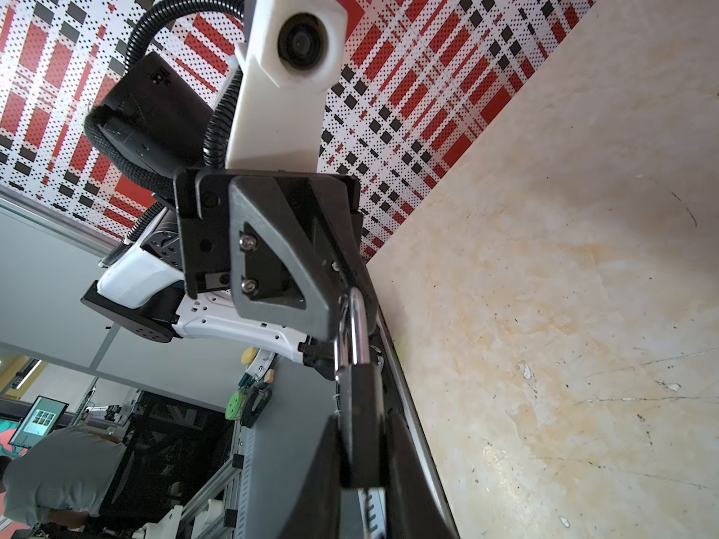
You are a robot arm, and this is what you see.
Is the surface at (x=449, y=353) more distant from the camera than 20 centimeters?
Yep.
From where this photo was taken, how far away is the surface at (x=241, y=457)? I need it in cm. Reply in plain English.
The surface at (x=241, y=457) lies at roughly 74.9 centimeters from the camera.
Which of the surface at (x=465, y=74) or the surface at (x=265, y=438) is the shorter distance from the camera? Reply in plain English.
Checking the surface at (x=465, y=74) against the surface at (x=265, y=438), the one with less depth is the surface at (x=465, y=74).
